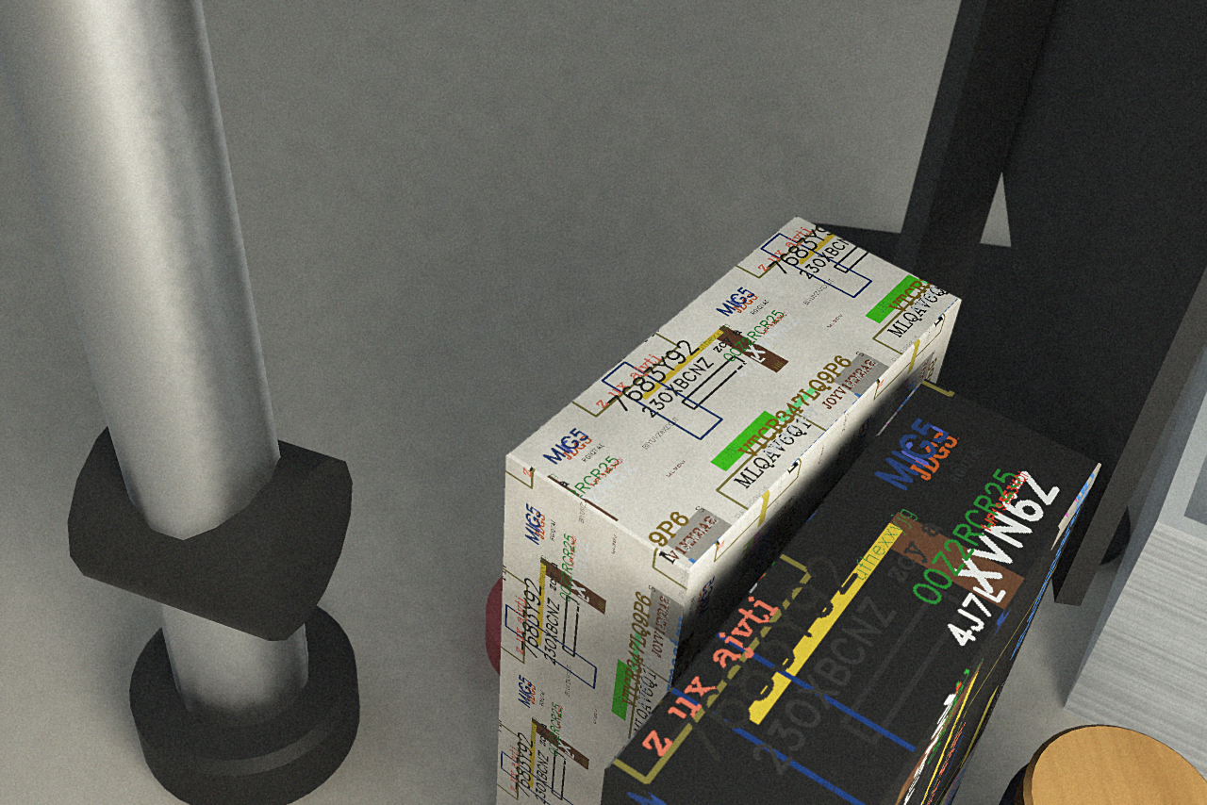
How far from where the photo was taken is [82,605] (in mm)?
623

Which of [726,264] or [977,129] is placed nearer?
[977,129]

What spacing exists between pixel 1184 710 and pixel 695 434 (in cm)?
28.0

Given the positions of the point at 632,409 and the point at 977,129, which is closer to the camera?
the point at 632,409

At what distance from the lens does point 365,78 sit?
913 millimetres

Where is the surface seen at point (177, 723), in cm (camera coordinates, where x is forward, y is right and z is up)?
(54.6, -15.5, -11.7)

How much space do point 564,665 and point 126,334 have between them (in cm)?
16.2

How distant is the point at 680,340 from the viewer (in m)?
0.450

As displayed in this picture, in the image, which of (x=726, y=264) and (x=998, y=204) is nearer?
(x=726, y=264)

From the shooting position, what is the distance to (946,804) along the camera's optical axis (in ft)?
1.763

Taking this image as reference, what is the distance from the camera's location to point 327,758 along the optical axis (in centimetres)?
56.0

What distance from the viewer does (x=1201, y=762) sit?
1.953ft

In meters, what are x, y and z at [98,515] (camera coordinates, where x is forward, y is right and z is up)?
(0.476, -0.161, -0.036)

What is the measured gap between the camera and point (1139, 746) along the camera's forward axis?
46.0 cm

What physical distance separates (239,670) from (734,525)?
0.698 ft

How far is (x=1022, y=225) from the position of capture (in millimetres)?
582

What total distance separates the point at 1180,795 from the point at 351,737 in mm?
298

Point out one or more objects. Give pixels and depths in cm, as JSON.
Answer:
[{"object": "box", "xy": [688, 490], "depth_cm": 40.7}]
